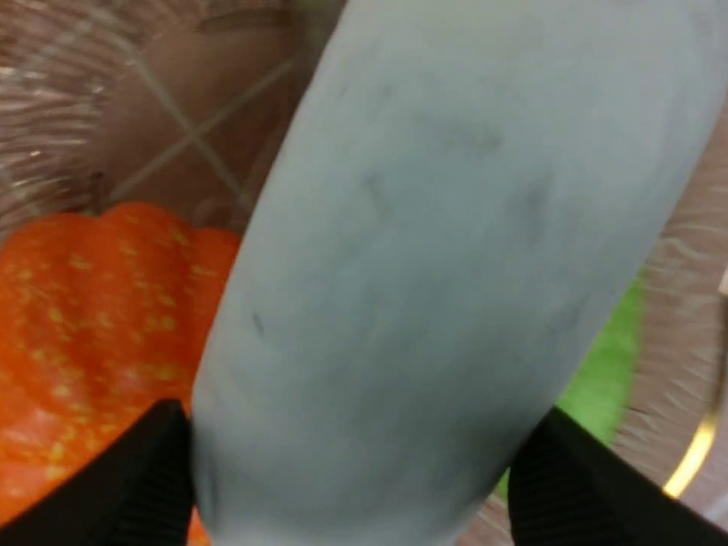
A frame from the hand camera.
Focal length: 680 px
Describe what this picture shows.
A close-up, blurry view shows a large pale grey-blue object between dark gripper tips, with a bumpy orange pumpkin-like object on the left, something green on the right and a brown tiled surface behind.

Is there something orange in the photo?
Yes, on the left.

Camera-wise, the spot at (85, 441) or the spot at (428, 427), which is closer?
The spot at (428, 427)

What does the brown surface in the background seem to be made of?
It seems to be made of tiles, with pale lines between them.

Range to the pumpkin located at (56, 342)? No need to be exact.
About 5 in

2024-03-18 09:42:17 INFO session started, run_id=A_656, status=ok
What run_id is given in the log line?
The run_id is A_656.

